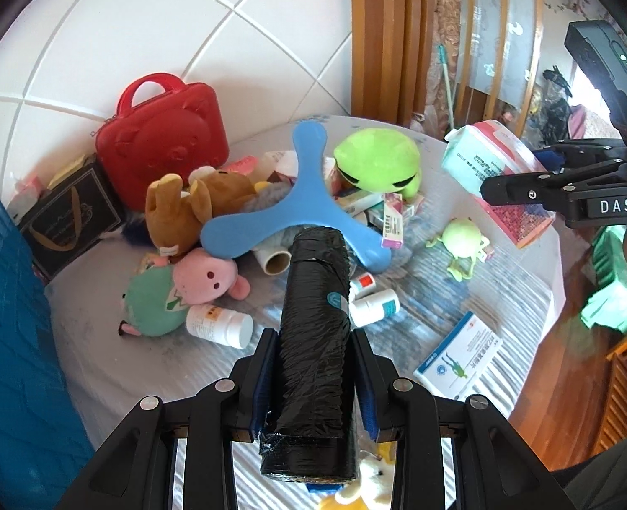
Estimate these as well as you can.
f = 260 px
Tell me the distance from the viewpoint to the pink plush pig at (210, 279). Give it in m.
0.257 m
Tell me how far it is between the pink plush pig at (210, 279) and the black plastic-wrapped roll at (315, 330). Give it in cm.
18.4 cm
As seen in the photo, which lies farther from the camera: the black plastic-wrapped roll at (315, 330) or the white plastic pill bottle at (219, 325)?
The white plastic pill bottle
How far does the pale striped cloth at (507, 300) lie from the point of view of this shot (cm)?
33.0 cm
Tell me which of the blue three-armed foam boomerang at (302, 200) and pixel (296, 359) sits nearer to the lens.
Pixel (296, 359)
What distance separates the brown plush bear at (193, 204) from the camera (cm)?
28.8 cm
